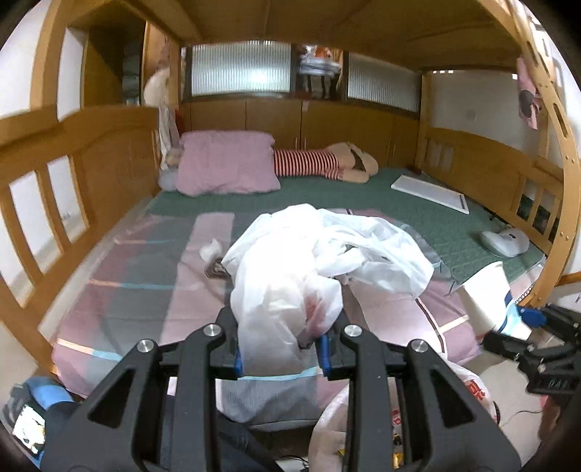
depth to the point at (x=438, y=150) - 136 cm.
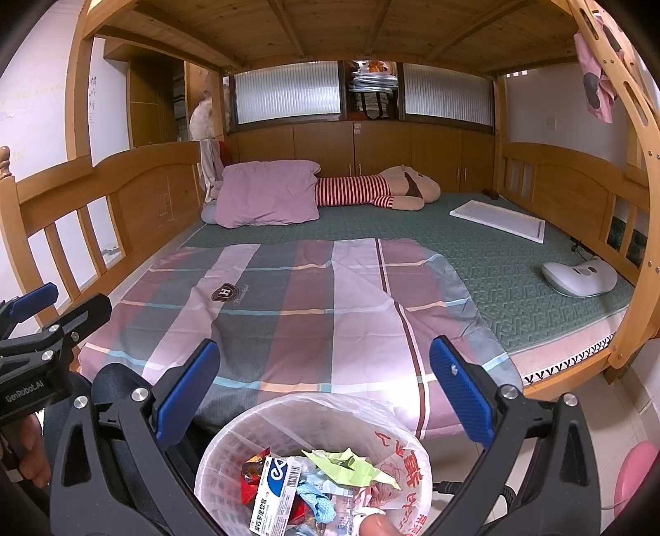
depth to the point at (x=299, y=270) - 73 cm.
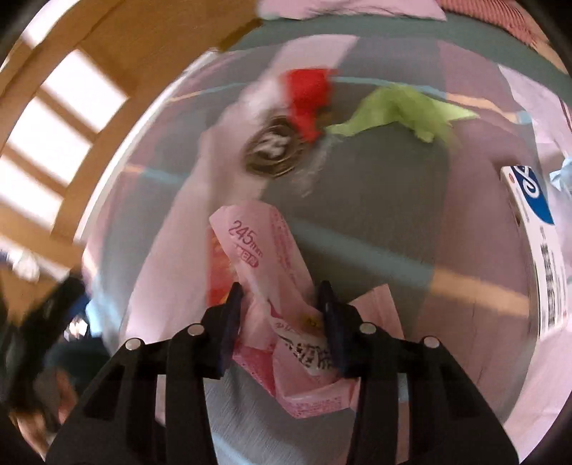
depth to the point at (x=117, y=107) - 34 cm.
